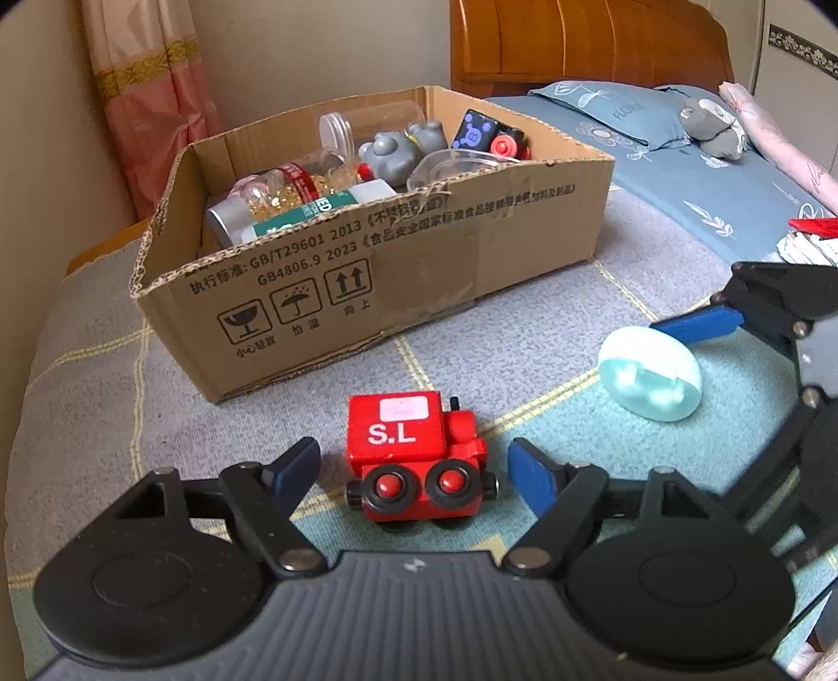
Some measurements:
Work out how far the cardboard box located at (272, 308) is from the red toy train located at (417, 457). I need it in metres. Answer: 0.086
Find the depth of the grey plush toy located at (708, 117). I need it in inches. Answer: 26.3
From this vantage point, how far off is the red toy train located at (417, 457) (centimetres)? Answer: 13.2
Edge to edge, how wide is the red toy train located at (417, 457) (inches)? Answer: 2.0
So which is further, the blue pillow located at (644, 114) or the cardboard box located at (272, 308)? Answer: blue pillow
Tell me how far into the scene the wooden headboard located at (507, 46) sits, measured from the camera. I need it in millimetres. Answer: 838
